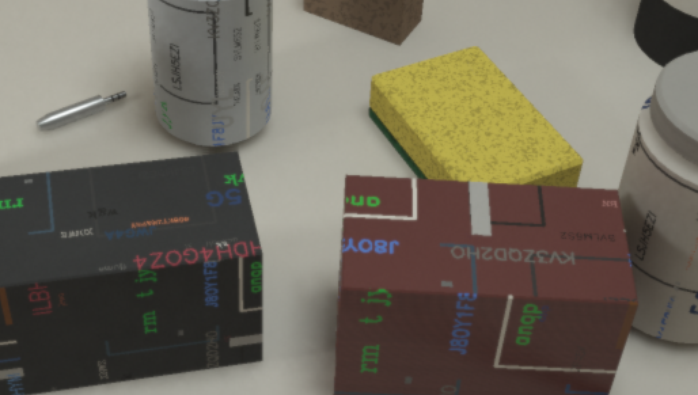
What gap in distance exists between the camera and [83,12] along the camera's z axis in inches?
28.78

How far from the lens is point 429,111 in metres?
0.641

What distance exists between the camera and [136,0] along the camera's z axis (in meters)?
0.742

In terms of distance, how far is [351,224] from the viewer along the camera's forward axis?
0.516 metres

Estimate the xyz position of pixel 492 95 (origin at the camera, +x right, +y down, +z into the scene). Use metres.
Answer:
(0.074, -0.053, 0.653)

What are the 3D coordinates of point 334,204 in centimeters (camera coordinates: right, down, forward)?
(-0.7, 0.3, 62.9)

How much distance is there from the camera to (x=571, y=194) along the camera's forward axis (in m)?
0.535

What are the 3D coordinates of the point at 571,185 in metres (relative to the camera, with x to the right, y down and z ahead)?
(0.112, -0.006, 0.629)

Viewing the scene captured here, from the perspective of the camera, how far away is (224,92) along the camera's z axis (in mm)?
624

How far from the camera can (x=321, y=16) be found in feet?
2.425

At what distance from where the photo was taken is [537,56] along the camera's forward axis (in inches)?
28.54

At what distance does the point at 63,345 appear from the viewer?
1.700 ft
